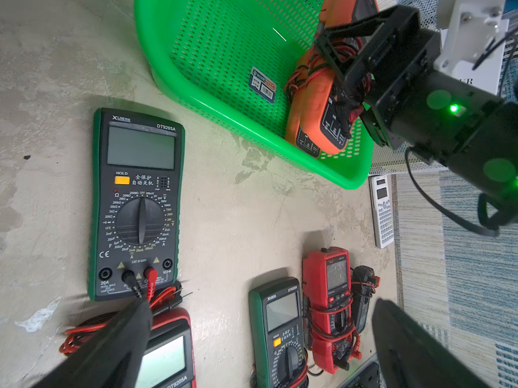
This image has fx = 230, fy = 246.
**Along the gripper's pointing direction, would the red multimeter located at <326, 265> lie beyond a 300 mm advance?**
no

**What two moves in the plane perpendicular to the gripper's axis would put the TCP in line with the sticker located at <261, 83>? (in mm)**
left 2 mm and up 46 mm

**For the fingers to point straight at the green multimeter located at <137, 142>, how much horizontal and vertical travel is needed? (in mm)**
left 124 mm and up 13 mm

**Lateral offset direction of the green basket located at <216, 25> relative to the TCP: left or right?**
left

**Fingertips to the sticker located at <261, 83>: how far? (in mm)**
roughly 332 mm

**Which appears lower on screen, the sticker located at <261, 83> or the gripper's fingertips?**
the gripper's fingertips

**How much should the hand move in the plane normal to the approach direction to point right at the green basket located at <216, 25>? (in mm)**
left 63 mm and up 118 mm

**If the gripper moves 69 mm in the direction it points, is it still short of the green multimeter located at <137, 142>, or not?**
yes

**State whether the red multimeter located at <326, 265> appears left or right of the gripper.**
right

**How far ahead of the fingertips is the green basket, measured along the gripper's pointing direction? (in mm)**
roughly 316 mm

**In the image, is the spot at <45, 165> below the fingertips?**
no

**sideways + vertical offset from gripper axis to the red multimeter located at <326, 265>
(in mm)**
right 101 mm and down 196 mm

